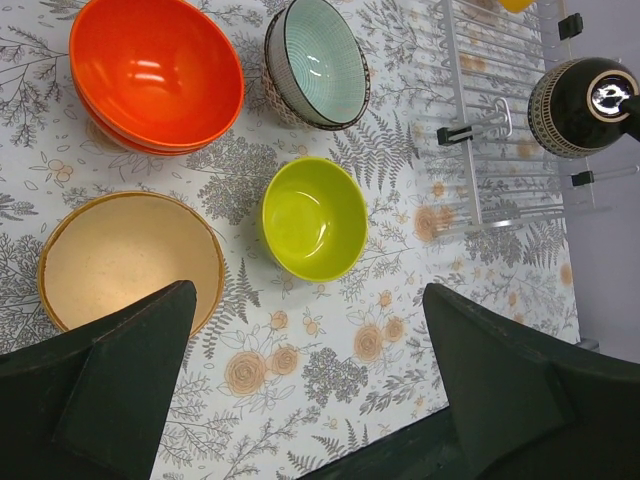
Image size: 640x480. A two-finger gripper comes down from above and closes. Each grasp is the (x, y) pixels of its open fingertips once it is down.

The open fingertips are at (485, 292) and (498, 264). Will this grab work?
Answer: No

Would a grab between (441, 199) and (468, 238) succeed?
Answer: No

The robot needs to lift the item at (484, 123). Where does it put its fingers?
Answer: [[449, 219], [463, 197]]

